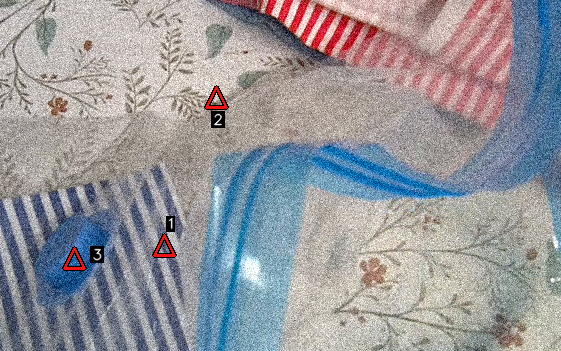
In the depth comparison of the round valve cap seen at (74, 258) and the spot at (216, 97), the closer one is the round valve cap seen at (74, 258).
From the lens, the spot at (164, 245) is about twenty-six centimetres away.
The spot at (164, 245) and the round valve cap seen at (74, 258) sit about five centimetres from each other.
